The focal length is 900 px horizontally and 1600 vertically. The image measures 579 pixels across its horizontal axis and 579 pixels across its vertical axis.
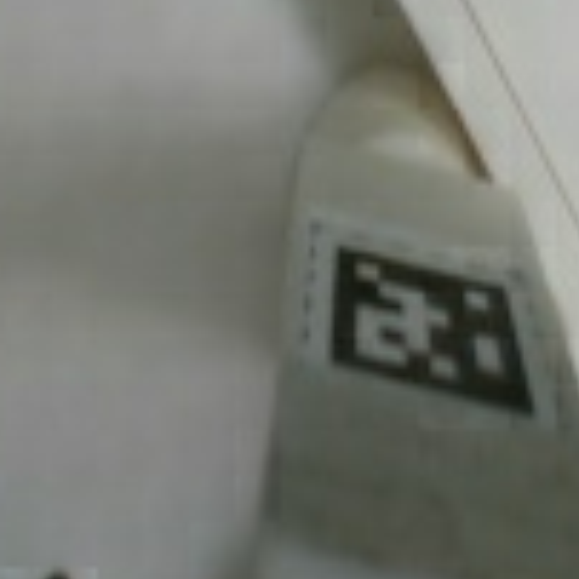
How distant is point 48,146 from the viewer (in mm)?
159

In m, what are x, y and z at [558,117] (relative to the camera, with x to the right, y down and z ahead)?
(0.039, -0.014, 0.127)

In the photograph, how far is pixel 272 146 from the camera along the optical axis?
6.20 inches

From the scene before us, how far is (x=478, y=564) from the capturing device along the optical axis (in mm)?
68

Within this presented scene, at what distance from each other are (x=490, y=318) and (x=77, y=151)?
0.09 meters

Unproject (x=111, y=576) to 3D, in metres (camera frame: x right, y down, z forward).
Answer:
(-0.032, 0.030, 0.174)

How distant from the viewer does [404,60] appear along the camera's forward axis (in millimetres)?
154

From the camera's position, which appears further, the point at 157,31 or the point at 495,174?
the point at 157,31

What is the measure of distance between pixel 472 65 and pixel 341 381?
0.05m

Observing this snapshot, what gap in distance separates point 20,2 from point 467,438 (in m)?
0.10

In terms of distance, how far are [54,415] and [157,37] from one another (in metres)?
0.04

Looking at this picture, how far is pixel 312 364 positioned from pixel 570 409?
0.03 meters

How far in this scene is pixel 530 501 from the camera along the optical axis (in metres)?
0.07

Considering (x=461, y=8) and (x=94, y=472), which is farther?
(x=94, y=472)

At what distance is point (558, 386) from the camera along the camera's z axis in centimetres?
8.9

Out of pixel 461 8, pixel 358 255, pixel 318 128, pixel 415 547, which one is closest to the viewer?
pixel 415 547

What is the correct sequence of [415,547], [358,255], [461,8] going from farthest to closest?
1. [461,8]
2. [358,255]
3. [415,547]

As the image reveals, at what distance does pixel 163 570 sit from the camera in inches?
6.84

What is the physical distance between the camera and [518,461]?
79 mm

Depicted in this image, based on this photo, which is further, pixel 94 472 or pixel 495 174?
pixel 94 472

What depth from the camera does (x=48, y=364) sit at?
0.548 feet

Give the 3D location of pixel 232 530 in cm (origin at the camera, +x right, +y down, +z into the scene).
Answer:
(-1.0, 2.5, 17.2)

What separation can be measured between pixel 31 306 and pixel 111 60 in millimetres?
29
